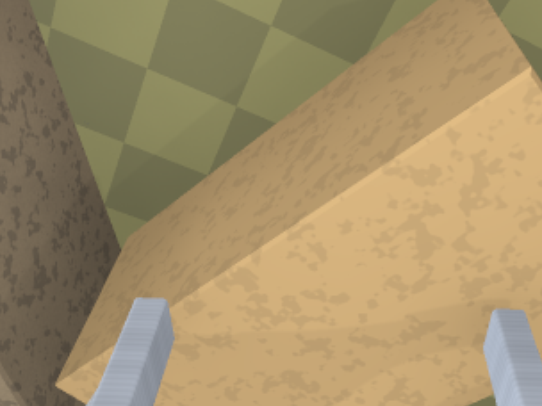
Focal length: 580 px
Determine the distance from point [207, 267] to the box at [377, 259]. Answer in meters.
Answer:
0.036 meters
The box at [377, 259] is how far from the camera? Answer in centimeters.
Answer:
10.9 centimeters
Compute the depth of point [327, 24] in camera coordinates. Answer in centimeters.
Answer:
14.0 centimeters
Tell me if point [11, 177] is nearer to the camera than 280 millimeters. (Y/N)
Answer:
Y
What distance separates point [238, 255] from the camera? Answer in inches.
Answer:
4.6 inches
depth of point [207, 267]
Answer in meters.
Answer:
0.123 meters
